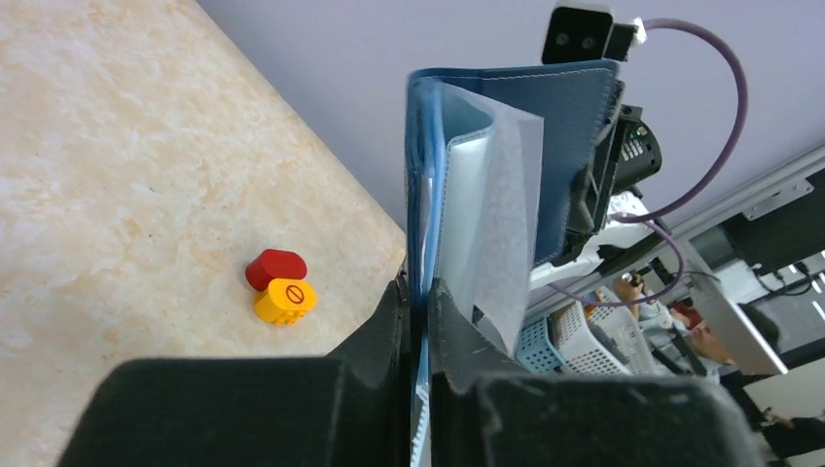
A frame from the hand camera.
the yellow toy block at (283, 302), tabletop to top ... 0.033 m.
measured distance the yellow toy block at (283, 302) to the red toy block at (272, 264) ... 0.046 m.
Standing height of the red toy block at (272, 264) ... 0.034 m.
